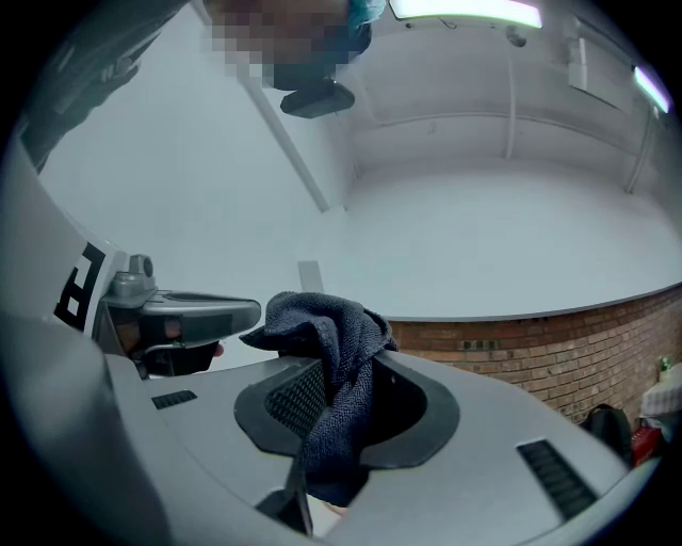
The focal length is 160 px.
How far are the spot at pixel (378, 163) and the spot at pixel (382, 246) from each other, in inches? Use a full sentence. A straight line from the spot at pixel (378, 163) to the spot at pixel (382, 246) would be 44.3 in long.
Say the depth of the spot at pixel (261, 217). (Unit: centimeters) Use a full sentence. The camera is separated from the spot at pixel (261, 217) by 67.3 cm.
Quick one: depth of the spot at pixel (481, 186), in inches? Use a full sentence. From the viewpoint of this photo, the spot at pixel (481, 186) is 36.1 in away.
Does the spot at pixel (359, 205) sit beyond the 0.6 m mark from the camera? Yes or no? Yes.
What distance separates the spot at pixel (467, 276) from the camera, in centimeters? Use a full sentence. The spot at pixel (467, 276) lies at roughly 68.4 cm from the camera.
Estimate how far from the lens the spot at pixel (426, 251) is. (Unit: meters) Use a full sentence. Along the camera's viewing axis, the spot at pixel (426, 251) is 0.847 m out.
